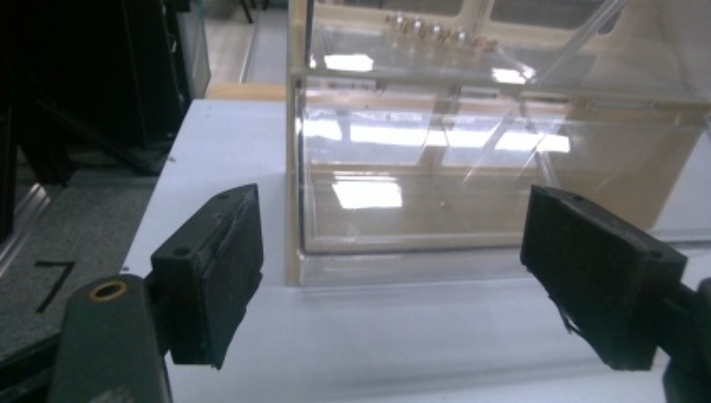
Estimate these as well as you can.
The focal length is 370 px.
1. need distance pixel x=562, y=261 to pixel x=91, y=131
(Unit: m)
1.446 metres
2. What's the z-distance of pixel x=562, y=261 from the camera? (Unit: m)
0.087 metres
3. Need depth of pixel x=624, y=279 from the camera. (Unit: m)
0.070 metres
